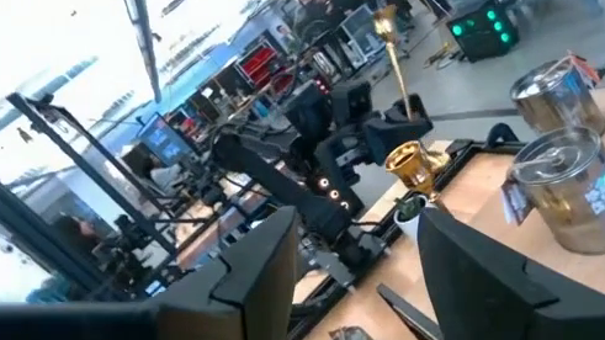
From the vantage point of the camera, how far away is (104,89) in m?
4.46

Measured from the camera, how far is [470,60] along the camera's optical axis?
3729mm

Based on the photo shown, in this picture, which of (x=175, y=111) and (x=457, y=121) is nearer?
(x=457, y=121)

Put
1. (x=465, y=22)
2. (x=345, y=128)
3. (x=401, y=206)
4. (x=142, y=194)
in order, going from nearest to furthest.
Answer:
(x=345, y=128) → (x=401, y=206) → (x=142, y=194) → (x=465, y=22)

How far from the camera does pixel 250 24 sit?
4726mm

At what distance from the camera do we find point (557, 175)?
316 millimetres

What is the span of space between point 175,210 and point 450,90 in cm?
256.6

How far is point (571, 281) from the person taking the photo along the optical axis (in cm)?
6.5

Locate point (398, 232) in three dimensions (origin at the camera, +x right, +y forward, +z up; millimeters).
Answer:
(205, 848, -132)

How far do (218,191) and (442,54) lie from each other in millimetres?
3350

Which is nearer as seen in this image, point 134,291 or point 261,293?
point 261,293

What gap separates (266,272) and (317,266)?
0.92m

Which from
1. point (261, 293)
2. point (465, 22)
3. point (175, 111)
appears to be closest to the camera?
point (261, 293)

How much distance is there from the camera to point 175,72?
4573 millimetres

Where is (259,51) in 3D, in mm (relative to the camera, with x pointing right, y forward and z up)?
(-514, 4801, 1432)

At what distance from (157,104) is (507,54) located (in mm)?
3626

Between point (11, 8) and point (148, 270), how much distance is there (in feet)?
6.67

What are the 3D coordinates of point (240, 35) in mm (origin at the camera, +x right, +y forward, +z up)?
(-724, 4717, 1595)

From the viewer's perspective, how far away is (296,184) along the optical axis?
80.8 centimetres

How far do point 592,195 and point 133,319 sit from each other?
0.37 metres

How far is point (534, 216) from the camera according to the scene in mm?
421

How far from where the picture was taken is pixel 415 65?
4.75 meters

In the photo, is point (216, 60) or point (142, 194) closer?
point (142, 194)
